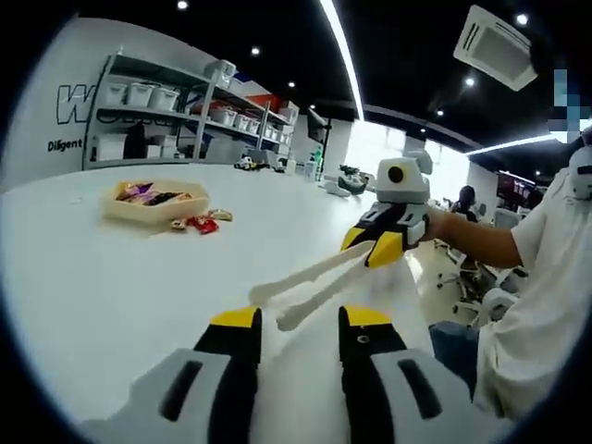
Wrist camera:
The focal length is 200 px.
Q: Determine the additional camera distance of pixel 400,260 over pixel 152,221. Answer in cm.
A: Close to 8.7 centimetres.
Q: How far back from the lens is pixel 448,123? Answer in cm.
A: Around 329.9 centimetres.
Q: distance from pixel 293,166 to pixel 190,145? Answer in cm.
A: Looks like 217.7 centimetres.
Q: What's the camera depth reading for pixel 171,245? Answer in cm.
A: Pixel 171,245 sits about 18.5 centimetres away.
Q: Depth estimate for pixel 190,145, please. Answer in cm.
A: The camera is 253.7 centimetres from pixel 190,145.
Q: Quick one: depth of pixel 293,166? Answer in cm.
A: That's 138.6 centimetres.
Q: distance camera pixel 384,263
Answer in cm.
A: Approximately 17.1 centimetres.
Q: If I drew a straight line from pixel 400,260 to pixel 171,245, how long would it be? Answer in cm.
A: Approximately 32.6 centimetres.
